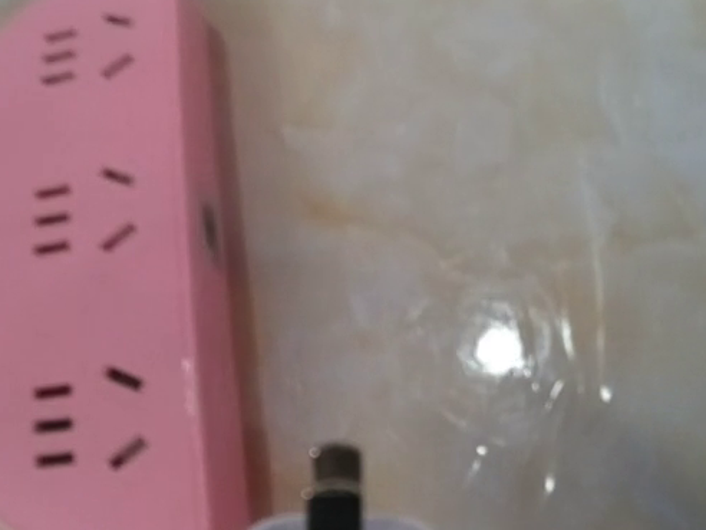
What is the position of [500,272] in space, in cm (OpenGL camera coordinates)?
(3.0, -0.1, -14.7)

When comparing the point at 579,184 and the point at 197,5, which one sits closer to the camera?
the point at 579,184

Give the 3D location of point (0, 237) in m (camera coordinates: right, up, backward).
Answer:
(-0.071, 0.006, -0.139)

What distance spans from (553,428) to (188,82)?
10.3 centimetres

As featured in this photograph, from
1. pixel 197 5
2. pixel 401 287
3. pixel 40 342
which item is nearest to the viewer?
pixel 40 342

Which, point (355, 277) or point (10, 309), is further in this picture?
point (355, 277)

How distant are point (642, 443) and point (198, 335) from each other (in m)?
0.084

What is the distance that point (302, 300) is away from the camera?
15.7 centimetres

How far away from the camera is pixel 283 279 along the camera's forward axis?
0.523 ft

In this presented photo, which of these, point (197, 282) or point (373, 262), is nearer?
point (197, 282)

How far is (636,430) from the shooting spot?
13.0 centimetres

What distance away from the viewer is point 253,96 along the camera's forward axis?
0.179 meters

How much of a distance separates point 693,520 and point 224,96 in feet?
0.466

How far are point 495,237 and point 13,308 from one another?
0.320 ft

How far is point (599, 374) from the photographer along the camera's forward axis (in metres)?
0.135

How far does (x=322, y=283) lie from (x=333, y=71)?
0.054 m

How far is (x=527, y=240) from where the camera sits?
14.8 cm

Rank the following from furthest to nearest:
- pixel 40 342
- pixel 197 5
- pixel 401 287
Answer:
pixel 197 5
pixel 401 287
pixel 40 342

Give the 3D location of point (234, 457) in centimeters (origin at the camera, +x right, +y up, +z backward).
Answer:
(-2.2, -3.6, -13.3)

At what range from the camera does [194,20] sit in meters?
0.166

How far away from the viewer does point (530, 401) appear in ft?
0.450

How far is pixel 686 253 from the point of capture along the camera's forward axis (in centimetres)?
13.8

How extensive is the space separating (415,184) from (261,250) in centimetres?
3.7
